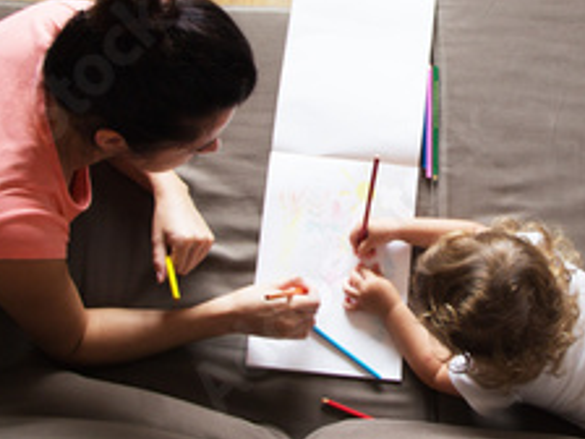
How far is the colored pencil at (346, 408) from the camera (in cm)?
121.2
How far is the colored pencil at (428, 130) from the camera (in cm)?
133.2
